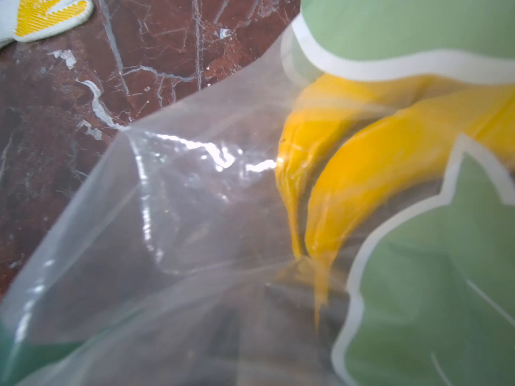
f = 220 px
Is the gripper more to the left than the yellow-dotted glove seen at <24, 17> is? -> nope
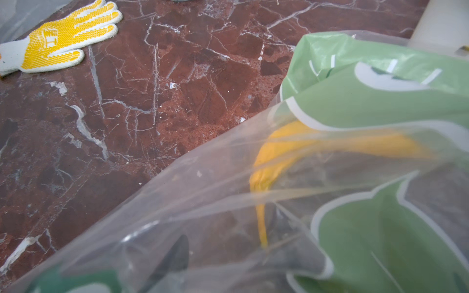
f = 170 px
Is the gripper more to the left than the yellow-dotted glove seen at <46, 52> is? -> nope
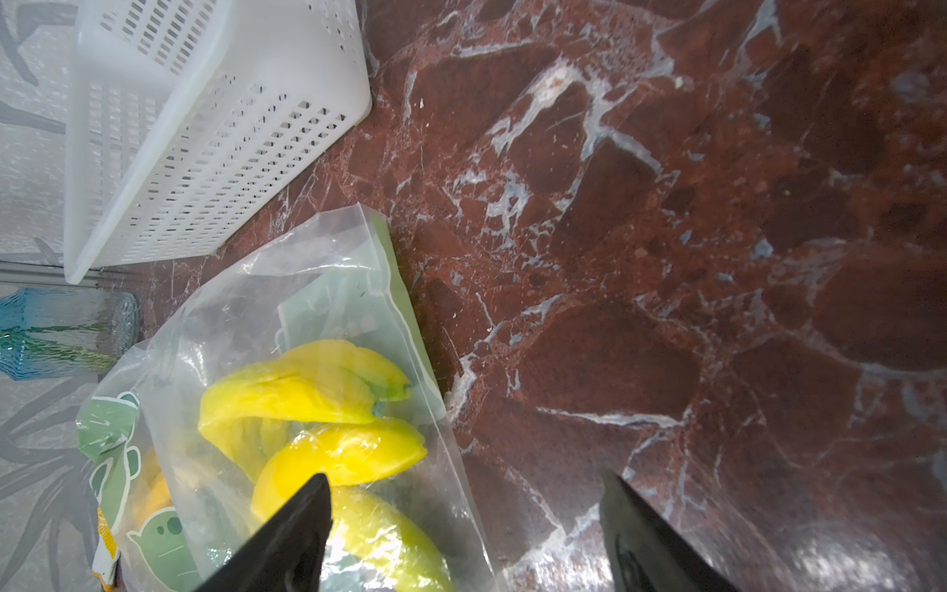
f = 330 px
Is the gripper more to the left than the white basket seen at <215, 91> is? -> nope
